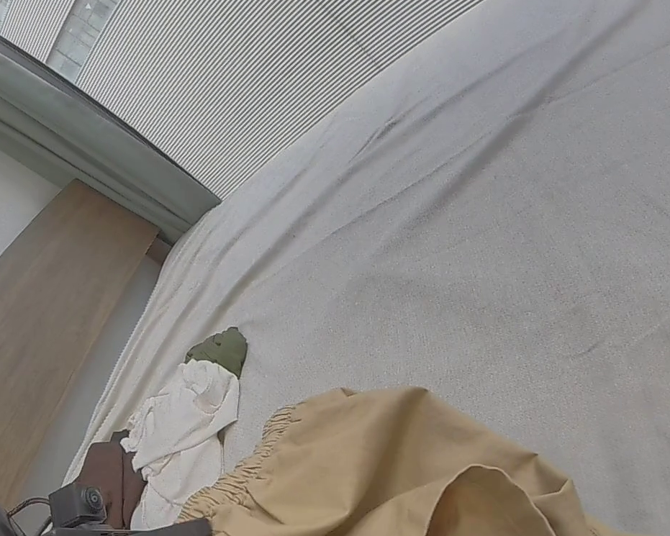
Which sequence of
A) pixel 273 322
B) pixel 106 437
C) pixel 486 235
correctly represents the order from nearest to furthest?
pixel 486 235, pixel 273 322, pixel 106 437

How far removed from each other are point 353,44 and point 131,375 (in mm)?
1133

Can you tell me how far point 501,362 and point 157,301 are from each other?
1002 mm

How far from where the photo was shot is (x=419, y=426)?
227 mm

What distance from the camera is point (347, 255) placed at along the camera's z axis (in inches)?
19.13

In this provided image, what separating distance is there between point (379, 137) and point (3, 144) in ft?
4.439

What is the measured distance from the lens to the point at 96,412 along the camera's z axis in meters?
0.761

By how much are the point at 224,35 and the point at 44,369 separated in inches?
44.70

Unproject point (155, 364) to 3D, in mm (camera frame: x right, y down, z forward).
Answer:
(-372, 191, 698)

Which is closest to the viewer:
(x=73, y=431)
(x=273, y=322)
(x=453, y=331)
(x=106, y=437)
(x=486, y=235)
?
(x=453, y=331)

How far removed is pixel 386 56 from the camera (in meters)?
1.132

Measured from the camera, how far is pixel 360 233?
50.1 cm

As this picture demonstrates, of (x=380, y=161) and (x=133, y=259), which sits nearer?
(x=380, y=161)

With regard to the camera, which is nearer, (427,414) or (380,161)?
(427,414)

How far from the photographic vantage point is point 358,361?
0.347m

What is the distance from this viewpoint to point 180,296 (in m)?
0.900

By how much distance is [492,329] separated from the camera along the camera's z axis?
0.283 meters

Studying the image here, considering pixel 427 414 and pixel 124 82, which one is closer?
pixel 427 414

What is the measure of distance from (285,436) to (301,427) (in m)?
0.013

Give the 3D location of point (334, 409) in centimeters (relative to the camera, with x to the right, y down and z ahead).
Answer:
(0.2, 9.1, 23.5)

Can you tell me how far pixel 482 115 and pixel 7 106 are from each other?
54.38 inches

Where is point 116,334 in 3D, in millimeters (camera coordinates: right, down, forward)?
(-698, 191, 1057)

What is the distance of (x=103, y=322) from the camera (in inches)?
39.00
